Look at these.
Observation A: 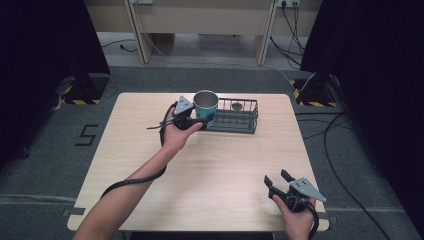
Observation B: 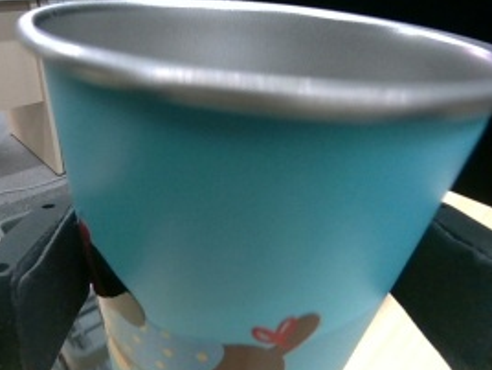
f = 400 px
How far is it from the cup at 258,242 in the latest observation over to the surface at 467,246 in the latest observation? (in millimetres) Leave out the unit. 47
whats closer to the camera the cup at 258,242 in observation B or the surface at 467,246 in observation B cup at 258,242 in observation B
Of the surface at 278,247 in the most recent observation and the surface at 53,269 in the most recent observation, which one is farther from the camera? surface at 53,269 in the most recent observation
